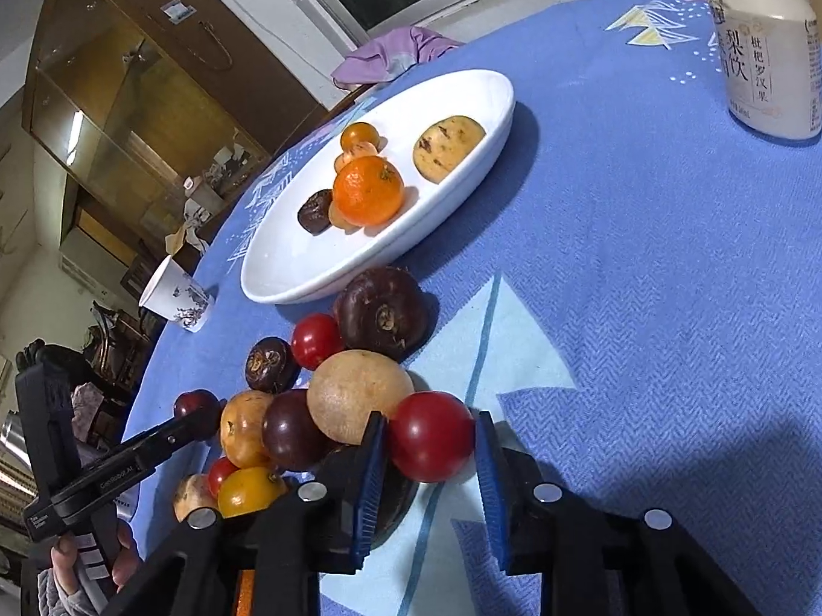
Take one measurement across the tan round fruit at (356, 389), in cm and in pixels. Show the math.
Actual size ≈ 3.9 cm
Edges: (321, 430), (386, 356)
Apparent size = √((386 - 321)² + (430 - 356)²) = 98 px
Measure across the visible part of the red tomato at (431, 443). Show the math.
Actual size ≈ 3.1 cm
Edges: (431, 391), (431, 482)
Apparent size = 482 - 391 = 91 px
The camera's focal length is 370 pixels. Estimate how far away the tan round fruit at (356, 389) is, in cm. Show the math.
Distance from the camera = focal length × actual size / apparent size = 370 × 3.9 / 98 = 14.7 cm
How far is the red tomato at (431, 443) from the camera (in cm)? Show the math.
Distance from the camera = focal length × actual size / apparent size = 370 × 3.1 / 91 = 12.6 cm
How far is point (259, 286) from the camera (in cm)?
25.7
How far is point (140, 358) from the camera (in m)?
2.706
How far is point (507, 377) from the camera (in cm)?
14.3
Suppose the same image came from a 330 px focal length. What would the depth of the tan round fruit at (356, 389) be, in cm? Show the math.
Distance from the camera = focal length × actual size / apparent size = 330 × 3.9 / 98 = 13.1 cm
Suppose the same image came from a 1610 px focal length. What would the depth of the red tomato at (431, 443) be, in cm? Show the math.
Distance from the camera = focal length × actual size / apparent size = 1610 × 3.1 / 91 = 54.8 cm
